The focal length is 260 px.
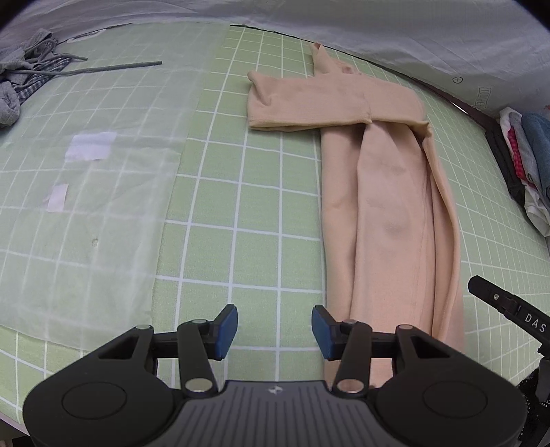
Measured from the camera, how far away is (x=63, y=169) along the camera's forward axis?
7.27 inches

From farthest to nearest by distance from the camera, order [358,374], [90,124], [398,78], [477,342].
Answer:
[398,78]
[477,342]
[90,124]
[358,374]

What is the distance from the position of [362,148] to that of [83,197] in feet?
0.942

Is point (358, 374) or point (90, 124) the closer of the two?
point (358, 374)

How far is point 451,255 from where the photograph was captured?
0.742 ft

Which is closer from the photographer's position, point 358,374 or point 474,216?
point 358,374

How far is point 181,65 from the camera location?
275 millimetres

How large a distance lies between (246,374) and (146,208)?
0.508 ft

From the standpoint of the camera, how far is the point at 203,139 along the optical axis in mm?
235

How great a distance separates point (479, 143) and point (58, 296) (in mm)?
820

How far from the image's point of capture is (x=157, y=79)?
256 mm

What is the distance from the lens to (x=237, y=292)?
0.631 ft

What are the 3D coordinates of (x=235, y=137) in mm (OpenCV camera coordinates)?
(-41, -118, 246)

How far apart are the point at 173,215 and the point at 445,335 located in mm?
267

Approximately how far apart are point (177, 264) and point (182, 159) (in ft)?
0.341

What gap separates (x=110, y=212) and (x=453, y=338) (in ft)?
1.161

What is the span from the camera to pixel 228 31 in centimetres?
34.4

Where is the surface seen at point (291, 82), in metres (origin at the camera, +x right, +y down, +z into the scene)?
(0.023, -0.224, 0.289)

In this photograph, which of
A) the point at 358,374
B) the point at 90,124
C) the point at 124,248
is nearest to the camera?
the point at 358,374

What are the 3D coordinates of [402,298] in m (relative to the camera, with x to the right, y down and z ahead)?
(0.115, 0.043, 0.208)

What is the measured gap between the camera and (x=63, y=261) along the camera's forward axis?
16.0 cm

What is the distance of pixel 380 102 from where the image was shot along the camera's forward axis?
0.279m

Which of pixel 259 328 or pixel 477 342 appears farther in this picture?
pixel 477 342
